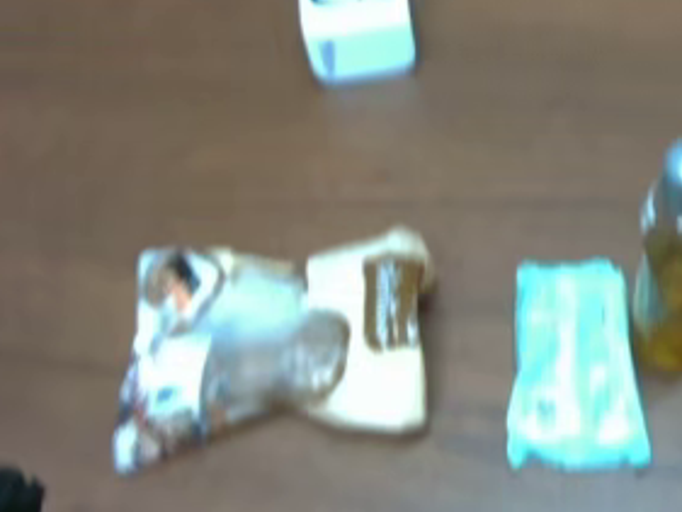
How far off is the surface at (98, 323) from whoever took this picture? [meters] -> 0.587 m
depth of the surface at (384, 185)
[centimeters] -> 60.0 cm
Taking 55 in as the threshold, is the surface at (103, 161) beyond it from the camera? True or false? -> False
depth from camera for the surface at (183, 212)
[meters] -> 0.633 m
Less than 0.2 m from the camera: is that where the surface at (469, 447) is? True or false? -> False
